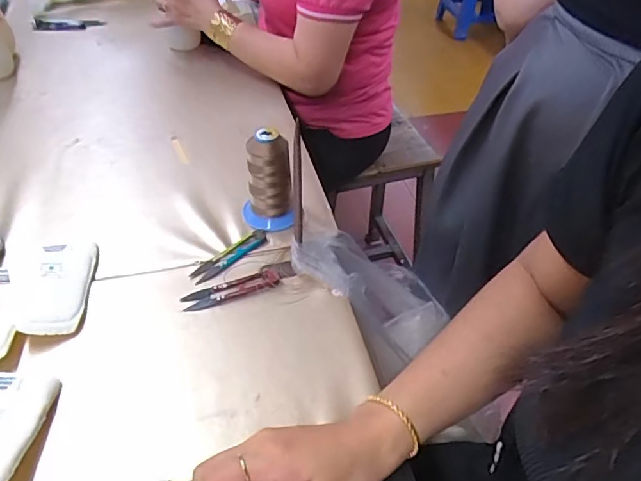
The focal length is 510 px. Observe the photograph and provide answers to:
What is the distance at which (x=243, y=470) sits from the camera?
0.988 feet

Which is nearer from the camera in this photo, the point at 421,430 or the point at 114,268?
the point at 421,430

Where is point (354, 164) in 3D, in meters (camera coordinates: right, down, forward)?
(0.068, -0.155, 1.036)

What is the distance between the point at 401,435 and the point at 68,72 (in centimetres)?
78.0

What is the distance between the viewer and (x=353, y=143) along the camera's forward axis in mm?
1000

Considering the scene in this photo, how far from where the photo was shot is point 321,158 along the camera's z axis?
39.28 inches

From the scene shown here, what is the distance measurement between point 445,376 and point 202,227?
13.43 inches

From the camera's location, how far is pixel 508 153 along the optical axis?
49.5 centimetres

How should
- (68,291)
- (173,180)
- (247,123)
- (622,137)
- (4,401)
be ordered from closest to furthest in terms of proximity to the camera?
(622,137), (4,401), (68,291), (173,180), (247,123)

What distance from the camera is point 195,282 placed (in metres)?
0.53

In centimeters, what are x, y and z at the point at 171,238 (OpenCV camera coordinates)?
(-17.2, -0.2, 57.8)

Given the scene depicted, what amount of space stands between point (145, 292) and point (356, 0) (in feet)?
1.67

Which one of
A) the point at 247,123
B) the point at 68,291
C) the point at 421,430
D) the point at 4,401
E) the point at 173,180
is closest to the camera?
the point at 421,430

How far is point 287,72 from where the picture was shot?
2.644 feet

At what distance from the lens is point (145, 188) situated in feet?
2.10

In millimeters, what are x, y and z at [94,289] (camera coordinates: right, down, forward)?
(-240, 52, 526)

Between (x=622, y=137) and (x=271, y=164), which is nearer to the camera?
(x=622, y=137)

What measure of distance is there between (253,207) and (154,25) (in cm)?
48.3

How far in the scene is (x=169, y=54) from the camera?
0.91 metres

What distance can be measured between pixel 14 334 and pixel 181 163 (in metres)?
0.32

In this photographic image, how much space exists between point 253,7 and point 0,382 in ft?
3.04

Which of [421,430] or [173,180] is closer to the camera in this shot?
[421,430]

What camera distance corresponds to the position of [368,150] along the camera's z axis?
1029mm
